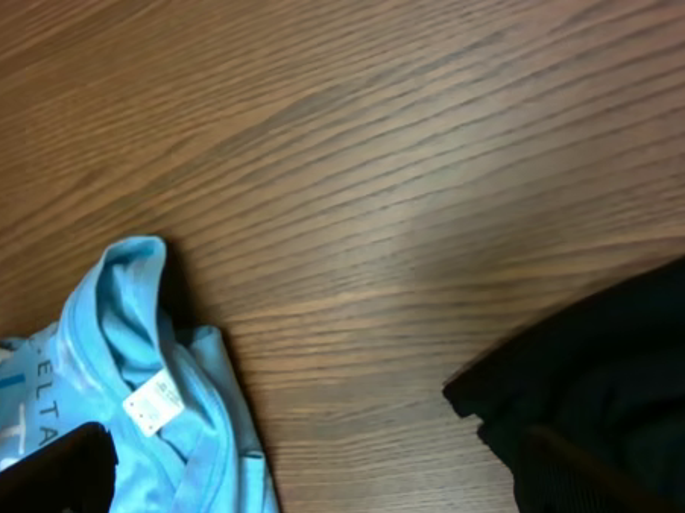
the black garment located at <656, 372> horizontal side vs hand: right
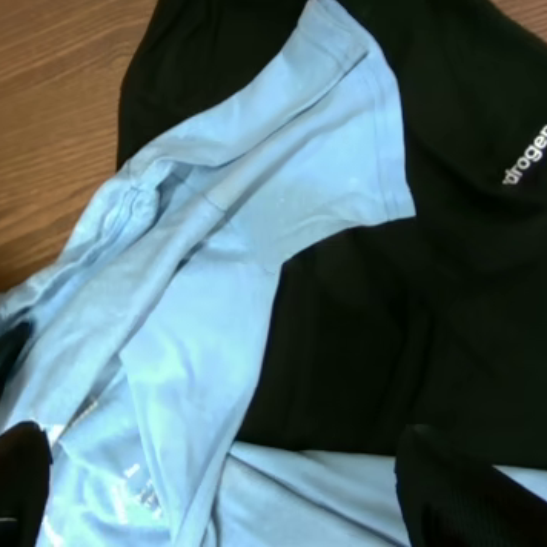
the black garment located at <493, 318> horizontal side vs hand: right
